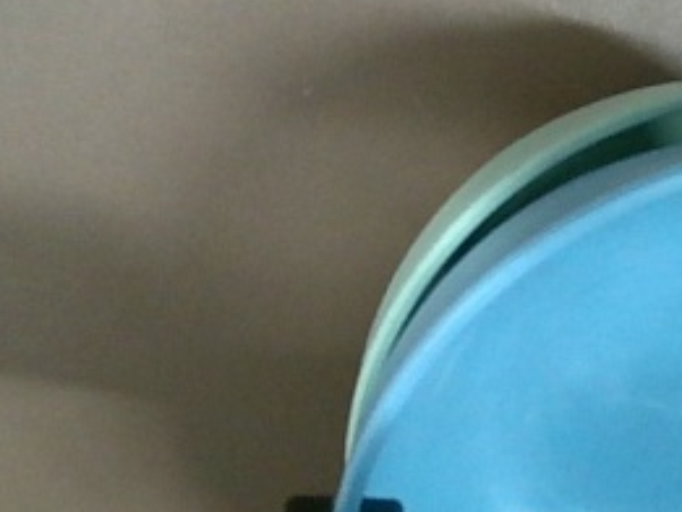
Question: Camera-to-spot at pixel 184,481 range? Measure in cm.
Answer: 23.3 cm

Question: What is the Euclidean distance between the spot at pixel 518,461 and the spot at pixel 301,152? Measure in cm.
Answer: 7.5 cm

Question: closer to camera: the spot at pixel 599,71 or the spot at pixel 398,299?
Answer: the spot at pixel 398,299

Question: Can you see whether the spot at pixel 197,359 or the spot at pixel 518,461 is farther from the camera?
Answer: the spot at pixel 197,359

